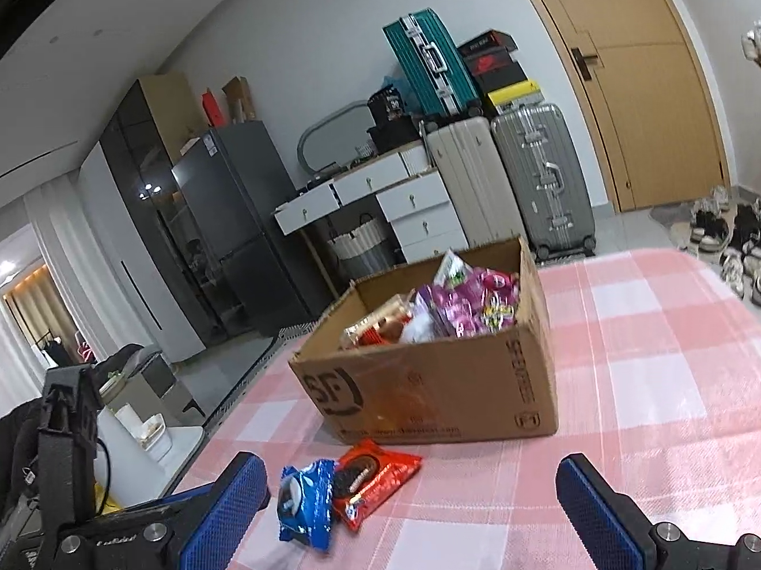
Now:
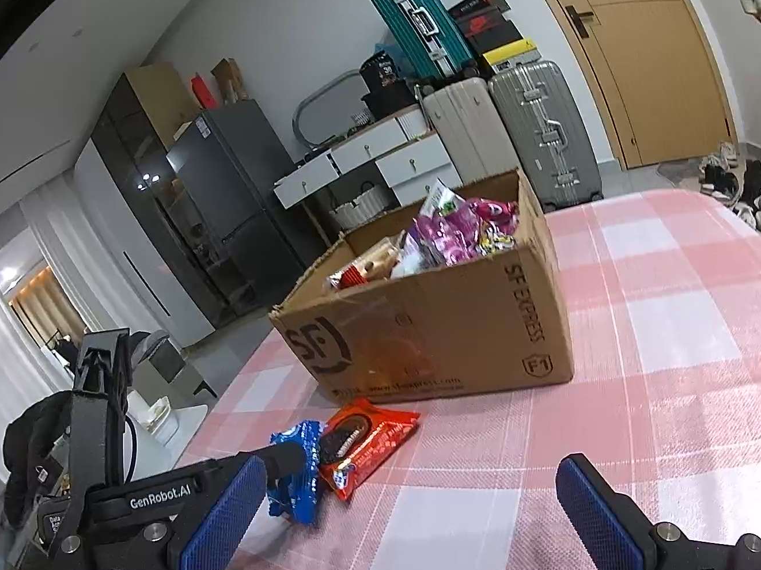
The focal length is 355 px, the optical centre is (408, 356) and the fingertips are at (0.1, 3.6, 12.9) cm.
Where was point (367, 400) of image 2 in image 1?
[373, 441]
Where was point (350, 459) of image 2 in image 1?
[360, 495]
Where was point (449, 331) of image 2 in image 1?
[453, 389]
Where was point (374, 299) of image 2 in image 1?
[390, 358]
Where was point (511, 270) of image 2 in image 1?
[511, 344]
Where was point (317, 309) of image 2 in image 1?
[336, 361]
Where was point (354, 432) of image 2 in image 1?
[364, 471]
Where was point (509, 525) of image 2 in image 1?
[499, 554]
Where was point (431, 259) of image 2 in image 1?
[440, 322]
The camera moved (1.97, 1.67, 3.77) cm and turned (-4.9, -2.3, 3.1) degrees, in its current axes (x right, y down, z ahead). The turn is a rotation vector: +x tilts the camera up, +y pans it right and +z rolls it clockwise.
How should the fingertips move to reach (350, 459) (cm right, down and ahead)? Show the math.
In image 1: (360, 495)
Lens distortion: small
Corrected for the turn = (360, 495) rotated by (4.9, 2.3, -3.1) degrees = (382, 462)
Disparity in x = 382 - 350 = 32 px
Pixels from centre = 382 - 408 = -26 px
Depth = (focal length × move right - pixels from centre × move ahead) / disparity = (355 × 1.97 - (-26) × 3.77) / 32 = (699.35 - (-98.02)) / 32 = 797.37 / 32 = 24.9 cm
Right of the camera ≈ -4.3 cm
Down from the camera ≈ 7.5 cm
From the fingertips = (right, down, depth) - fingertips = (-4.3, 7.5, 24.9) - (0.1, 3.6, 12.9) = (-4.4, 3.9, 12.0) cm
Would the fingertips close on that exact spot? no
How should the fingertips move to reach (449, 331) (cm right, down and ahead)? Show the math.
In image 1: (453, 389)
Lens distortion: small
Corrected for the turn = (453, 389) rotated by (4.9, 2.3, -3.1) degrees = (468, 356)
Disparity in y = 356 - 331 = 25 px
Pixels from centre = 356 - 356 = 0 px
Depth = (focal length × move down - pixels from centre × move ahead) / disparity = (355 × 1.67 - 0 × 3.77) / 25 = (592.85 - 0) / 25 = 592.85 / 25 = 23.7 cm
Right of the camera = (x - centre x) × depth / focal length = (449 - 408) × 23.7 / 355 = 2.7 cm
Down from the camera = (y - centre y) × depth / focal length = (331 - 356) × 23.7 / 355 = -1.7 cm
From the fingertips = (right, down, depth) - fingertips = (2.7, -1.7, 23.7) - (0.1, 3.6, 12.9) = (2.6, -5.3, 10.8) cm
Would the fingertips close on that exact spot? no
